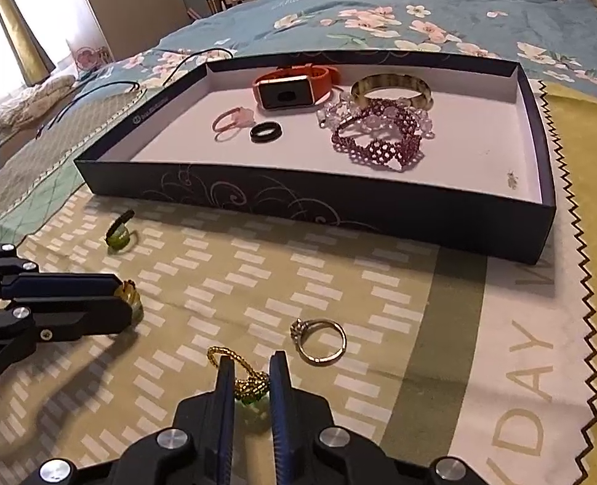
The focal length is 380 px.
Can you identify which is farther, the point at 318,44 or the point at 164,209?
the point at 318,44

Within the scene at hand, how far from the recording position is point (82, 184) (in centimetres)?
27.9

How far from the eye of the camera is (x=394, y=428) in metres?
0.11

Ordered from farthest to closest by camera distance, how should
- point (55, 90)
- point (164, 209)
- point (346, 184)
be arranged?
point (55, 90) > point (164, 209) > point (346, 184)

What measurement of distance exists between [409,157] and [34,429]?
9.42 inches

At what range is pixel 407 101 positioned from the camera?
0.24 metres

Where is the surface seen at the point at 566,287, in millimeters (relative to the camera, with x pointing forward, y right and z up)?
(131, 116, -16)

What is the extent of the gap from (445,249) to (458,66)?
0.18 m

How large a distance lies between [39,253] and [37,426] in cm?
13.7

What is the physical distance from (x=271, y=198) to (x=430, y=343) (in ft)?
0.33

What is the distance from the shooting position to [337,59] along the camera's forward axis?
30.0 centimetres

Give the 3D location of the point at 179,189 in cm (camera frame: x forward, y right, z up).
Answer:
(21.1, -6.8, 3.2)

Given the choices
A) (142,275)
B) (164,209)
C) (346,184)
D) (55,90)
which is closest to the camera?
(346,184)

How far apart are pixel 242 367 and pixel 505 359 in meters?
0.10

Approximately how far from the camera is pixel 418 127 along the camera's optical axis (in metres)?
0.23

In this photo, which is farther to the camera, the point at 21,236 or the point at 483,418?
the point at 21,236

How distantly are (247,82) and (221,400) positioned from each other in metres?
0.32

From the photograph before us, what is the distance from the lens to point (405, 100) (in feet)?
0.80

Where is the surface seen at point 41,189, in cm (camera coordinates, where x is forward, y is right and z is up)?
(30.0, -24.3, 5.7)

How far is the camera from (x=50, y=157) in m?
0.36

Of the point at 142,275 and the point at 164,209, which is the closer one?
the point at 142,275

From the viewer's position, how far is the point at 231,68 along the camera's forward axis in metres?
0.35

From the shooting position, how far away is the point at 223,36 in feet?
3.42
